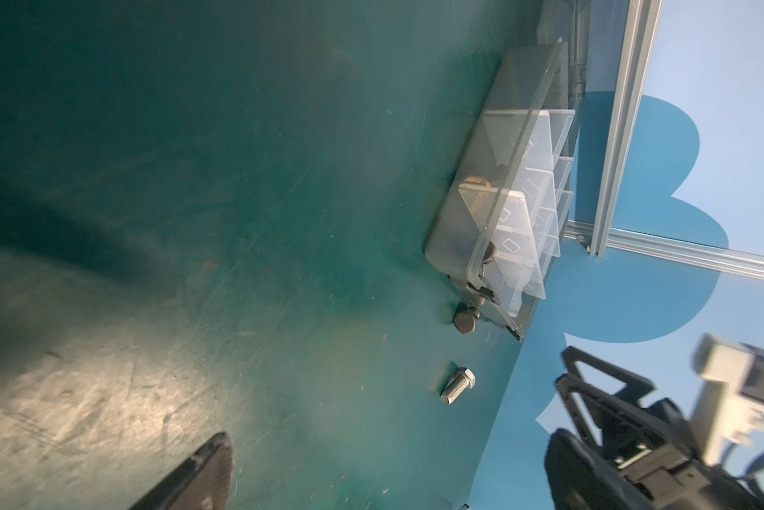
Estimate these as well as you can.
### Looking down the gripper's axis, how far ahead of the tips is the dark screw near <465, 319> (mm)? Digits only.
207

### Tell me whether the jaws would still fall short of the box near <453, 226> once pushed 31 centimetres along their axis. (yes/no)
No.

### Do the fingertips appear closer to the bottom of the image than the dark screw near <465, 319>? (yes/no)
Yes.

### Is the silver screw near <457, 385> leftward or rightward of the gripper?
right

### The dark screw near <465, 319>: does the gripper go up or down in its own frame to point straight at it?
down

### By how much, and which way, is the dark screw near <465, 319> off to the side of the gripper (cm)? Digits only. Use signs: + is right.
7.9

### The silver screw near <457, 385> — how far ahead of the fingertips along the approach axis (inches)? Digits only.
8.1

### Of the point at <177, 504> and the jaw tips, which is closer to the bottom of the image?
The point at <177, 504>.

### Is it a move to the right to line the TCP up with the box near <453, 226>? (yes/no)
Yes.

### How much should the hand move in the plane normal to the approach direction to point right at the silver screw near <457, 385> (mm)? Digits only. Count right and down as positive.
79, 224

